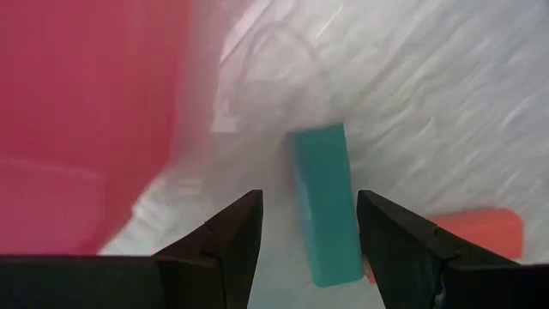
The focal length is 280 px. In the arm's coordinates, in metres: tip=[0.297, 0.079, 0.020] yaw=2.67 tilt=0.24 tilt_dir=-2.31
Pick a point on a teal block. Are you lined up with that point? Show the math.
Teal block: at (326, 202)
Where the gripper would land: (295, 193)
Offset right in the image ~ 0.014 m
Offset up in the image ~ -0.003 m
Image right, in the arm's axes = (cos(yaw), sin(yaw)) = (cos(2.67), sin(2.67)) = (-0.891, 0.454)
Image up, in the arm's axes = (-sin(yaw), cos(yaw)) = (-0.454, -0.891)
Move = offset right * image right + offset up * image up = 0.014 * (-0.891, 0.454) + (-0.003) * (-0.454, -0.891) = (-0.011, 0.009) m
New position = tip + move = (0.297, 0.079) + (-0.011, 0.009) = (0.286, 0.088) m
Distance to move = sqrt((-0.011)**2 + 0.009**2) = 0.014 m
Lined up (within 0.02 m)? 0.014 < 0.02, so yes
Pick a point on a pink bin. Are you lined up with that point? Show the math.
Pink bin: at (86, 112)
Where the gripper would land: (295, 193)
Offset right in the image ~ -0.094 m
Offset up in the image ~ 0.039 m
Image right, in the arm's axes = (cos(yaw), sin(yaw)) = (cos(2.67), sin(2.67)) = (-0.891, 0.454)
Image up, in the arm's axes = (-sin(yaw), cos(yaw)) = (-0.454, -0.891)
Move = offset right * image right + offset up * image up = -0.094 * (-0.891, 0.454) + 0.039 * (-0.454, -0.891) = (0.066, -0.077) m
New position = tip + move = (0.297, 0.079) + (0.066, -0.077) = (0.363, 0.002) m
Distance to move = sqrt(0.066**2 + (-0.077)**2) = 0.101 m
Lined up (within 0.02 m)? 0.101 >= 0.02, so no
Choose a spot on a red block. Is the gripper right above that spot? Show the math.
Red block: at (480, 232)
Where the gripper would land: (295, 193)
Offset right in the image ~ 0.089 m
Offset up in the image ~ -0.020 m
Image right, in the arm's axes = (cos(yaw), sin(yaw)) = (cos(2.67), sin(2.67)) = (-0.891, 0.454)
Image up, in the arm's axes = (-sin(yaw), cos(yaw)) = (-0.454, -0.891)
Move = offset right * image right + offset up * image up = 0.089 * (-0.891, 0.454) + (-0.020) * (-0.454, -0.891) = (-0.070, 0.058) m
New position = tip + move = (0.297, 0.079) + (-0.070, 0.058) = (0.227, 0.137) m
Distance to move = sqrt((-0.070)**2 + 0.058**2) = 0.091 m
Lined up (within 0.02 m)? 0.091 >= 0.02, so no
